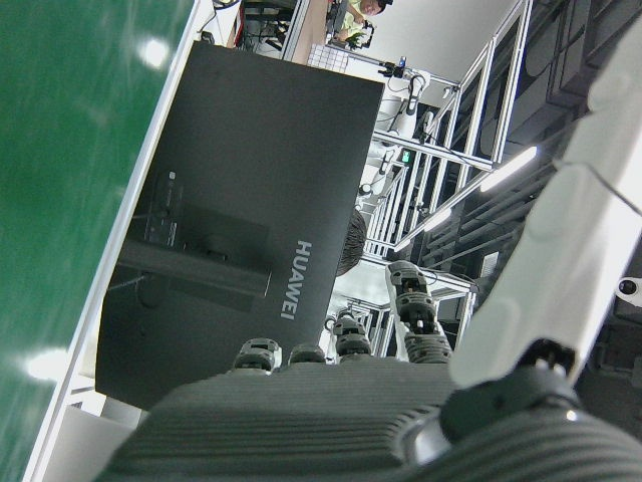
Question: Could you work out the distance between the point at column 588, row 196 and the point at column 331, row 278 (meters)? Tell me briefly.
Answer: I'd say 0.537m.

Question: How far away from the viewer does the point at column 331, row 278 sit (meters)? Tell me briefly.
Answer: 0.605m or so.

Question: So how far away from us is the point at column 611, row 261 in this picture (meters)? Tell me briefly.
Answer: Roughly 0.070m from the viewpoint.

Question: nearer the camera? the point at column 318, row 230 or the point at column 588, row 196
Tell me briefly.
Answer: The point at column 588, row 196.

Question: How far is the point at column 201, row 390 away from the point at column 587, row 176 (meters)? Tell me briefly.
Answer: The distance is about 0.078m.

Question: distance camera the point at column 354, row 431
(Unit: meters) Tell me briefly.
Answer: 0.078m or so.

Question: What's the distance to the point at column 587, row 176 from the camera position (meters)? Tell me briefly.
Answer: Looks like 0.071m.

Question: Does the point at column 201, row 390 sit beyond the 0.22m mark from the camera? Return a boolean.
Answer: false

